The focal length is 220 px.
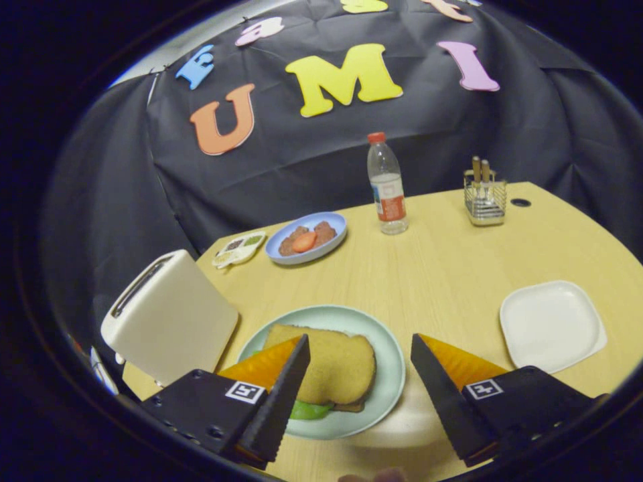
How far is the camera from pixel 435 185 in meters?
0.674

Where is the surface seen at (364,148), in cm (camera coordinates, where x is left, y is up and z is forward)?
(-13.4, 36.3, 66.6)

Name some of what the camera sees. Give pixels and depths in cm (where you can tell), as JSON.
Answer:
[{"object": "white toaster", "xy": [171, 314]}, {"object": "small divided dish", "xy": [240, 249], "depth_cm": 61.5}, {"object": "wire cutlery holder", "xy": [485, 194]}, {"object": "pale green plate", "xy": [388, 381], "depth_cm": 15.7}, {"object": "white square tray", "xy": [552, 324]}, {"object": "water bottle", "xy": [387, 184]}]

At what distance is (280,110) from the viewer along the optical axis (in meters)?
0.644

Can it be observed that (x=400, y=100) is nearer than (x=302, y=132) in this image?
Yes

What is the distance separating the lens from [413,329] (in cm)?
21.7

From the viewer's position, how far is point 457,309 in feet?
0.704

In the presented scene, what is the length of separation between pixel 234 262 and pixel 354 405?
50.1 centimetres

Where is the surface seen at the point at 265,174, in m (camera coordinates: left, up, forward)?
(0.223, 0.288, 0.773)

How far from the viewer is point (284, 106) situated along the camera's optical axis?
0.634m

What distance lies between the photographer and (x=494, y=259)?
26.2 centimetres

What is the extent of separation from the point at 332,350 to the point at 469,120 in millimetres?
855

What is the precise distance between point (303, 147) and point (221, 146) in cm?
36.0

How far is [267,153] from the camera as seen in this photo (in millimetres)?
733

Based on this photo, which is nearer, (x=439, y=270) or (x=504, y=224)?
(x=439, y=270)

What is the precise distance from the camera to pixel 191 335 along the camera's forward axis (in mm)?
230

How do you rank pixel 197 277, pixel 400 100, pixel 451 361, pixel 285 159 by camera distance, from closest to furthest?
1. pixel 451 361
2. pixel 197 277
3. pixel 400 100
4. pixel 285 159

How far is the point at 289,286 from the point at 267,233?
1.150 ft
